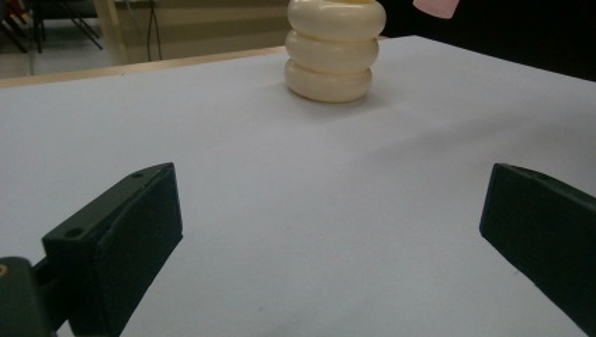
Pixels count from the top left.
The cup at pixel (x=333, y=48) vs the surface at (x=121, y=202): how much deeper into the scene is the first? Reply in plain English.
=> The additional distance from the camera to the cup at pixel (x=333, y=48), beyond the surface at (x=121, y=202), is 23 centimeters.
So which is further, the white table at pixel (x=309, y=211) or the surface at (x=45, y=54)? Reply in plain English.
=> Of the white table at pixel (x=309, y=211) and the surface at (x=45, y=54), the one sitting further away is the surface at (x=45, y=54).
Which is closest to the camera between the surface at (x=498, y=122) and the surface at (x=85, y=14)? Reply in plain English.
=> Of the surface at (x=498, y=122) and the surface at (x=85, y=14), the camera is closer to the surface at (x=498, y=122).
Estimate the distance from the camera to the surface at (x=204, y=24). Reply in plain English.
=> From the lens, the surface at (x=204, y=24) is about 147 centimeters away.
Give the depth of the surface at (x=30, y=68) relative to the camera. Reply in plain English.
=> From the viewpoint of this photo, the surface at (x=30, y=68) is 227 centimeters away.
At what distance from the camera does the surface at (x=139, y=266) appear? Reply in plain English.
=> The surface at (x=139, y=266) is at a depth of 7 centimeters.
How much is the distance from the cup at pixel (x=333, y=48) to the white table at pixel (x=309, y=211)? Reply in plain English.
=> The distance separating the cup at pixel (x=333, y=48) and the white table at pixel (x=309, y=211) is roughly 18 centimeters.
